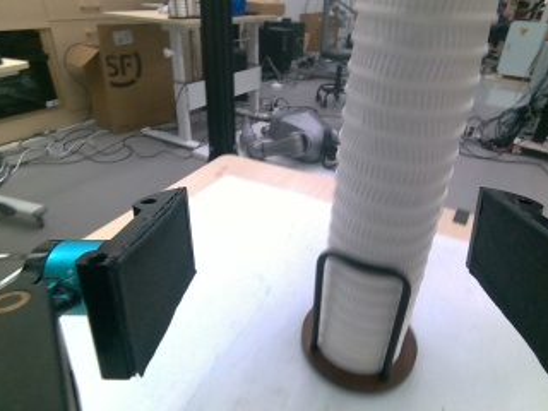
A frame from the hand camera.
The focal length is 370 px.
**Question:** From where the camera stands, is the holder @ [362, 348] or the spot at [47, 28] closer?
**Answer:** The holder @ [362, 348].

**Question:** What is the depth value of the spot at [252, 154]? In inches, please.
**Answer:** 83.1 in.

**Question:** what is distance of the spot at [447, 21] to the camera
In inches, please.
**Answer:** 6.8 in.

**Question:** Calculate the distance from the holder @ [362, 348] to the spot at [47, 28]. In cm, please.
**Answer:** 269.8 cm.

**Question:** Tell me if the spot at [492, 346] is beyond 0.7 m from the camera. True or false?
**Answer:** False.

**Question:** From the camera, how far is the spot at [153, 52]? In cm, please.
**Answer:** 239.2 cm.

